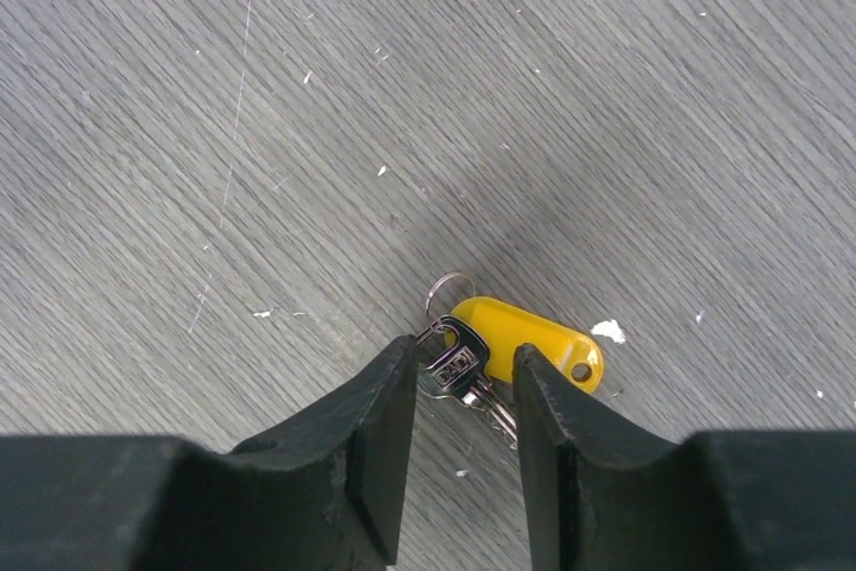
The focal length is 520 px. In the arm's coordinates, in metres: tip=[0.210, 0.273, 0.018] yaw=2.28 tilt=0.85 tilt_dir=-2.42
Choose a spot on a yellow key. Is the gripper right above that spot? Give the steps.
Yellow key: pixel (511, 327)
Going straight down, the gripper lands at: (462, 354)
Gap right in the image ≈ 0.014 m
Gap up in the image ≈ 0.007 m
Image right, in the arm's axes = (cos(yaw), sin(yaw)) = (cos(2.28), sin(2.28)) = (-0.651, 0.759)
Image up, in the arm's axes = (-sin(yaw), cos(yaw)) = (-0.759, -0.651)
Move = gap right × image right + gap up × image up = 0.014 × (-0.651, 0.759) + 0.007 × (-0.759, -0.651) = (-0.014, 0.006) m
Target = tip + move = (0.210, 0.273) + (-0.014, 0.006) = (0.196, 0.279) m
Distance to move = √((-0.014)² + 0.006²) = 0.015 m
Lined up (within 0.02 m)? 0.015 < 0.02, so yes
